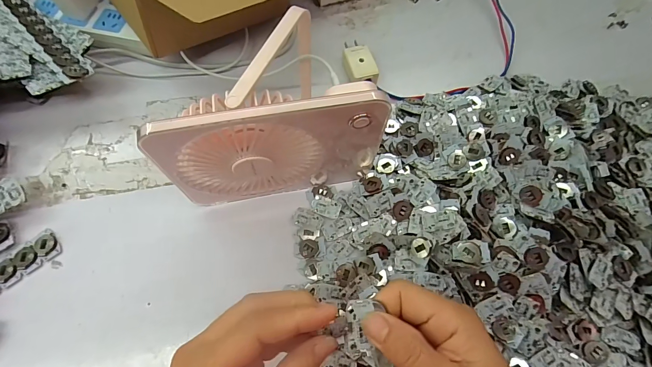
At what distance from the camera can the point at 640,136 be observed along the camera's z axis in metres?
0.358

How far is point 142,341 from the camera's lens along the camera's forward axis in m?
0.279

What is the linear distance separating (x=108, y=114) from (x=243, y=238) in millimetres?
214

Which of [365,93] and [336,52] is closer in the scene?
[365,93]

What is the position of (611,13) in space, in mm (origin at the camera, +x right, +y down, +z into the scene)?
(399, -237, 455)

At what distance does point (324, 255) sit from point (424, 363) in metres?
0.144

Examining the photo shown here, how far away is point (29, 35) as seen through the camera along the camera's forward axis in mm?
336

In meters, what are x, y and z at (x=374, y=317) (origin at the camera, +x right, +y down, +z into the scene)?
(0.029, 0.081, 0.197)

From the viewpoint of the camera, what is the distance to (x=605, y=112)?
0.374 meters

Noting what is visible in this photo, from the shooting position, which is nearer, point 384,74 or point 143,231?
point 143,231

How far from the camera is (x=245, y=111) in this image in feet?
0.715

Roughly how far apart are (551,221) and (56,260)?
1.501 feet

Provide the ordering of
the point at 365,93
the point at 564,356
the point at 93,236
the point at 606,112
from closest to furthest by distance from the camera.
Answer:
1. the point at 365,93
2. the point at 564,356
3. the point at 93,236
4. the point at 606,112

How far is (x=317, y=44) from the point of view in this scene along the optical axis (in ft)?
1.355

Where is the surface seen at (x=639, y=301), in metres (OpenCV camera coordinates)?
(0.271, 0.102, 0.281)

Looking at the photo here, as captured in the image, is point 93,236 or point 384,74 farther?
point 384,74

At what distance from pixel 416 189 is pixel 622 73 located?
33.6cm

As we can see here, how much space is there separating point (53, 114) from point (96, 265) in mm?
188

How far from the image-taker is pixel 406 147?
346mm

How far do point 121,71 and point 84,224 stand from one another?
0.612 ft

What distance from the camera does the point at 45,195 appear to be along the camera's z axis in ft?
1.068

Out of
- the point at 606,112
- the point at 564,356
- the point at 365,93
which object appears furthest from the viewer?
the point at 606,112

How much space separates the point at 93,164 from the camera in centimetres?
34.1
